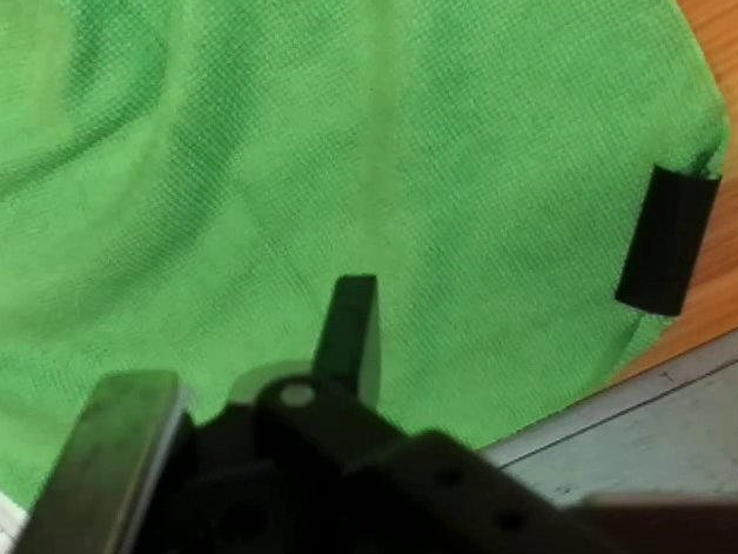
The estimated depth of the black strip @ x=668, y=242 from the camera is 28 cm.
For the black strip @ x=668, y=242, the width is 2 cm.
